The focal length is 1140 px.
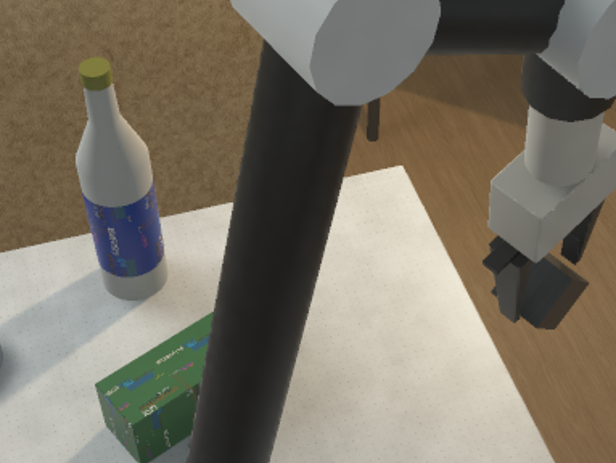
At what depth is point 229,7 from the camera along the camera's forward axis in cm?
155.5

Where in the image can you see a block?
(550, 293)

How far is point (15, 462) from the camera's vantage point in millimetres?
1145

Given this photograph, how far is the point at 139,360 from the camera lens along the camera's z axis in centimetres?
113.9

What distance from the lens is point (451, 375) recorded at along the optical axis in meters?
1.214

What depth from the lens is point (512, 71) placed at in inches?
112.43

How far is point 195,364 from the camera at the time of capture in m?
1.135

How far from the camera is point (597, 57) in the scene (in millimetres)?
590

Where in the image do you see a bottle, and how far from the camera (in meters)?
(119, 192), 1.171 meters

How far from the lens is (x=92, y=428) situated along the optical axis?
1172mm
